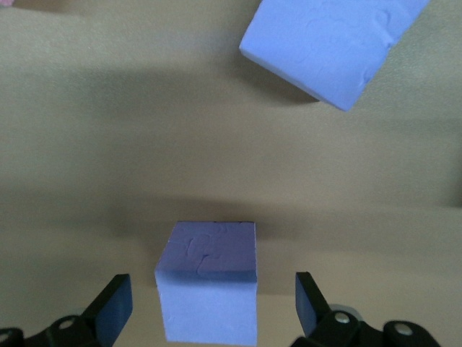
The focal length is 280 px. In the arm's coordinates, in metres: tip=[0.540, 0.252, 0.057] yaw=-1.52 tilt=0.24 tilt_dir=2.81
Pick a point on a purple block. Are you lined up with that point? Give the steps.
Purple block: pixel (206, 269)
Where the gripper would land: (214, 276)
Offset right in the image ≈ -0.005 m
Offset up in the image ≈ 0.004 m
Image right, in the arm's axes = (cos(yaw), sin(yaw)) = (cos(-1.52), sin(-1.52)) = (0.051, -0.999)
Image up, in the arm's axes = (-sin(yaw), cos(yaw)) = (0.999, 0.051)
Move = offset right · image right + offset up · image up = -0.005 · (0.051, -0.999) + 0.004 · (0.999, 0.051) = (0.004, 0.005) m
Target = tip + move = (0.540, 0.252) + (0.004, 0.005) = (0.544, 0.257) m
Length of the move = √(0.004² + 0.005²) = 0.006 m
Lined up (within 0.02 m)? 0.006 < 0.02, so yes
